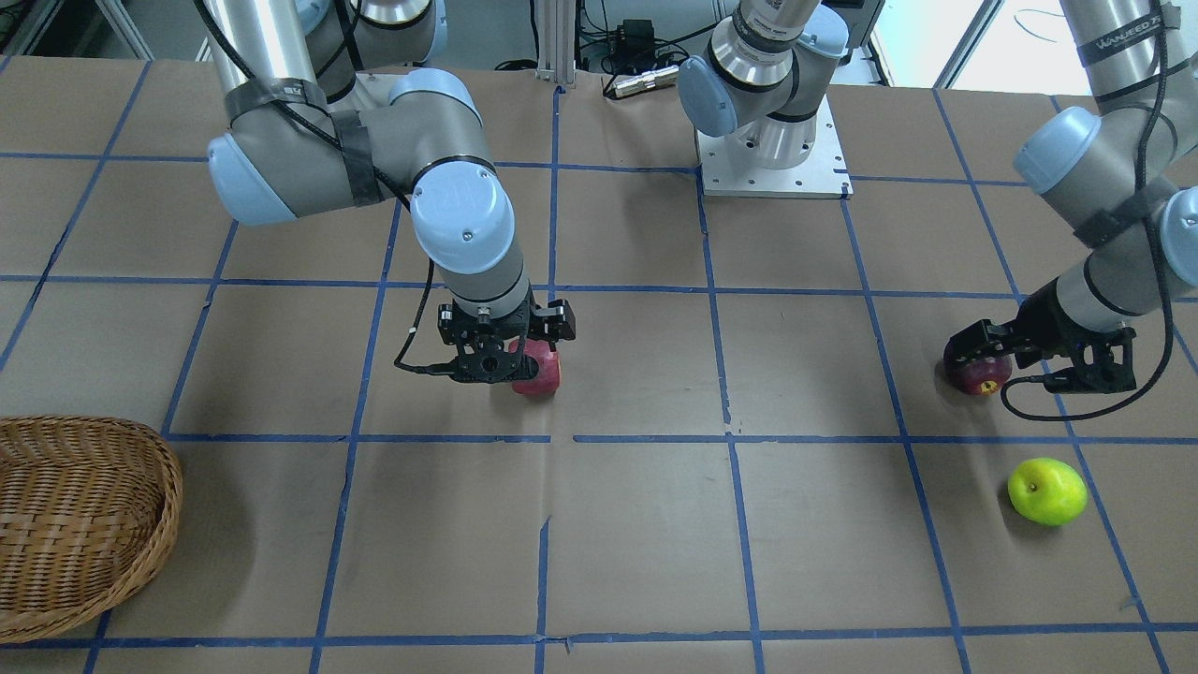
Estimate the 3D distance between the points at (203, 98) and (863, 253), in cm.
115.2
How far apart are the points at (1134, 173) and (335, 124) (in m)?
0.682
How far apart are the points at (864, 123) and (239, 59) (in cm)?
101.9
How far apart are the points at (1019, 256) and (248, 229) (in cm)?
120.9
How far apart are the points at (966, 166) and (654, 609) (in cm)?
93.1
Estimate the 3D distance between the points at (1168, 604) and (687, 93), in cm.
88.7
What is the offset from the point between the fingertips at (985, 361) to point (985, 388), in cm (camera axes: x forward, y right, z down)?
6.2, 3.7, 3.9
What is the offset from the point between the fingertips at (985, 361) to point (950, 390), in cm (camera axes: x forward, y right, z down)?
8.8, 0.4, 4.3
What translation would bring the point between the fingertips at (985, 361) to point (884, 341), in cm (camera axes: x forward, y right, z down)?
13.0, -7.0, -2.6
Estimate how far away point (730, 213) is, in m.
1.056
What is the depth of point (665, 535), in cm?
79.7
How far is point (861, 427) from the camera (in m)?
0.877
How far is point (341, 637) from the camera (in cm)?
72.6
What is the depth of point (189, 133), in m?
1.091
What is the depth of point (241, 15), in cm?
52.0
